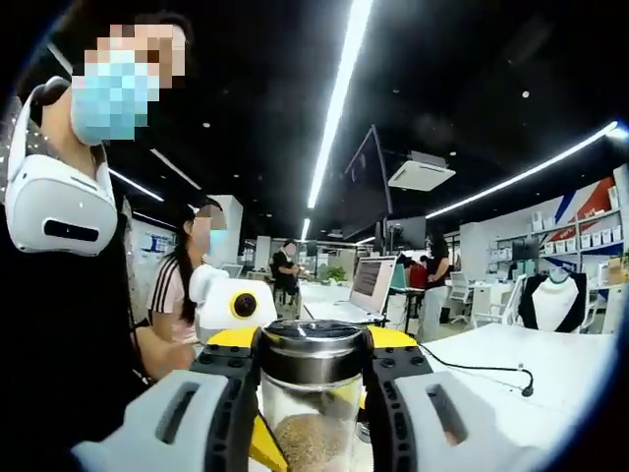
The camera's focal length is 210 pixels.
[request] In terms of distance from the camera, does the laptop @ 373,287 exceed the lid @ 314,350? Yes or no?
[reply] Yes.
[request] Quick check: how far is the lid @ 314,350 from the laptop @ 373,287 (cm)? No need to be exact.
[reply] Measured in 3D, the distance from the lid @ 314,350 to the laptop @ 373,287 is 83 cm.
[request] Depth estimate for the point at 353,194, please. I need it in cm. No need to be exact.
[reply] The distance between the lens and the point at 353,194 is 98 cm.
